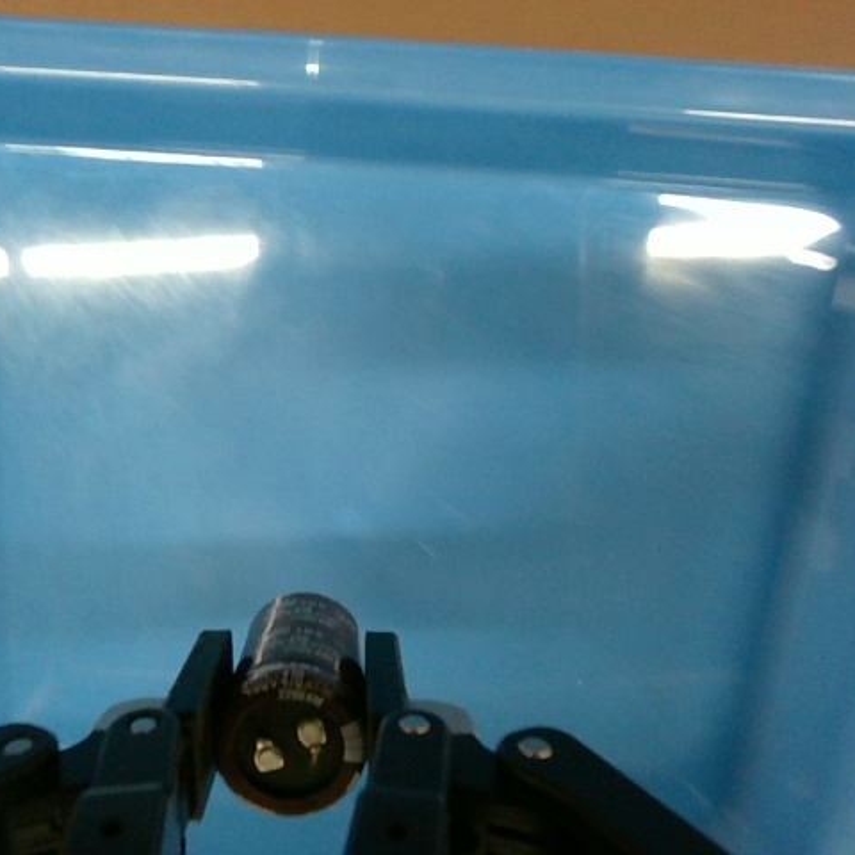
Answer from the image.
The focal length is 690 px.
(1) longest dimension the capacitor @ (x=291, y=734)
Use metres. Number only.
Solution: 0.045
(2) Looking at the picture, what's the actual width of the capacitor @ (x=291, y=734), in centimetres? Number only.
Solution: 2.5
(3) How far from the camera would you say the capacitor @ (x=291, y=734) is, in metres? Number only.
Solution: 0.126
